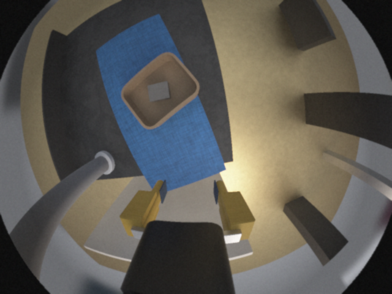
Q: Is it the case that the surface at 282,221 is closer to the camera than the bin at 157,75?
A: Nope.
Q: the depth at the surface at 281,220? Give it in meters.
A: 1.702 m.
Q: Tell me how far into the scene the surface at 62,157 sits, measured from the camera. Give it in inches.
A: 13.4 in.
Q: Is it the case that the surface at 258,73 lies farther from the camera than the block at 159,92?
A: Yep.
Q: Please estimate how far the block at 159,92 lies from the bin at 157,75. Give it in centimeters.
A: 7.0 cm.
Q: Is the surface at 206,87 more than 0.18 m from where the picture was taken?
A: Yep.
